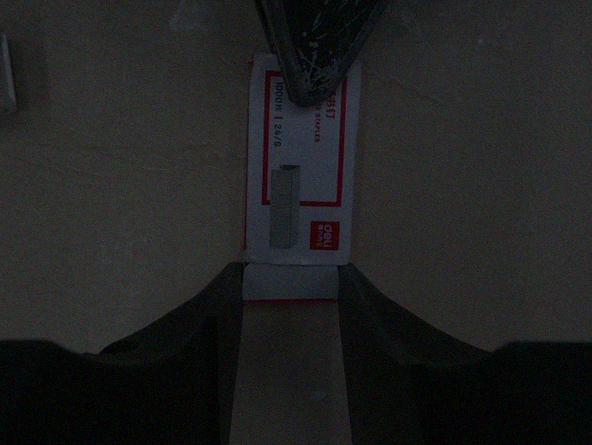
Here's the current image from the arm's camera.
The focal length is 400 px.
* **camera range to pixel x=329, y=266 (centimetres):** 14.5
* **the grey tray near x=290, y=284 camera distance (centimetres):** 14.5
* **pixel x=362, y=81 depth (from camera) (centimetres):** 14.9
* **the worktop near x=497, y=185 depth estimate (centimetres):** 15.6
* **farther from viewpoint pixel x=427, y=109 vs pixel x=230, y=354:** pixel x=427, y=109
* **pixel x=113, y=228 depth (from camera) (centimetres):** 14.9
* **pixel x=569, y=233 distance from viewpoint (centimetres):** 16.0
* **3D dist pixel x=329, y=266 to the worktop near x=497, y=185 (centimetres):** 7.4
